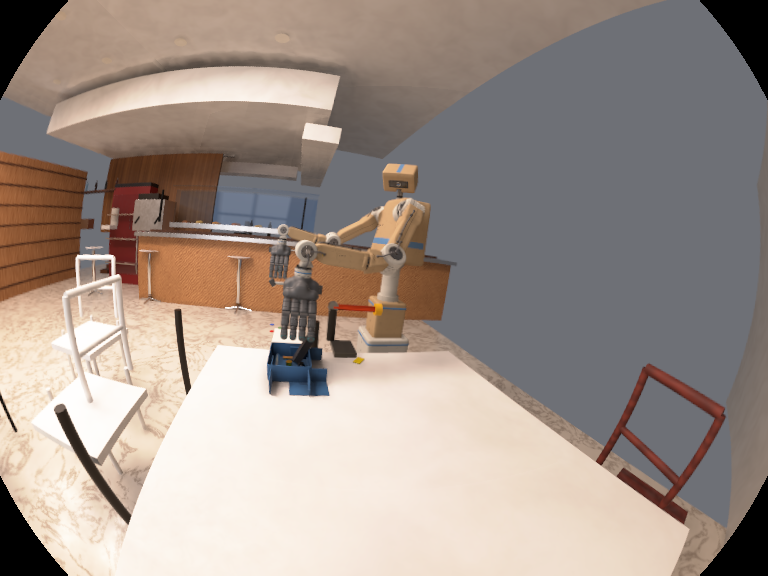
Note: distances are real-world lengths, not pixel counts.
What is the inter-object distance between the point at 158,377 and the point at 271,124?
3377mm

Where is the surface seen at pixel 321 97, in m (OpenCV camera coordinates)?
(-0.748, -2.280, 2.432)

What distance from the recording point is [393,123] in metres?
4.10

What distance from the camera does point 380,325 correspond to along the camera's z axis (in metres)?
1.44

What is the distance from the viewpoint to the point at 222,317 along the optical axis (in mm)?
3083

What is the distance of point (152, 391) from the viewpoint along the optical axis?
4.166 ft

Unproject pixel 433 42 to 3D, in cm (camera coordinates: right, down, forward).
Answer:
(52.9, -262.3, 182.3)

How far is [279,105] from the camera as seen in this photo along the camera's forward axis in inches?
92.53

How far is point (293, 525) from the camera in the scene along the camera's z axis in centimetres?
27.4

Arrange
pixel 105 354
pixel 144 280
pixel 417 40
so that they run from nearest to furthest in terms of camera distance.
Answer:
pixel 105 354, pixel 417 40, pixel 144 280

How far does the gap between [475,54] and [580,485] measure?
343.2cm

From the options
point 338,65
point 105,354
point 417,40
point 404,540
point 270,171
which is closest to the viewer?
point 404,540

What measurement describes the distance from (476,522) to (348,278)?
380.1cm

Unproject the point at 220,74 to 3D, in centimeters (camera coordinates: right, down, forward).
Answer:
(-201.9, -263.7, 193.0)

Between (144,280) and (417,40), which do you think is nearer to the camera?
(417,40)

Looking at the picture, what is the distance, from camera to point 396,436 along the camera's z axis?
56.2 centimetres

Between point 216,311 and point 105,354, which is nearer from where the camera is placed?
point 105,354

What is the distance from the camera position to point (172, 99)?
70.43 inches

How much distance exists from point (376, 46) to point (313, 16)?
82.1 cm

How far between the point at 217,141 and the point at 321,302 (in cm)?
346.2

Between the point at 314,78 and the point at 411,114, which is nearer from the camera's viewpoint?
the point at 314,78

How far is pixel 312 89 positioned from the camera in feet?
7.78

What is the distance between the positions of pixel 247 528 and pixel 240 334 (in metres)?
2.87
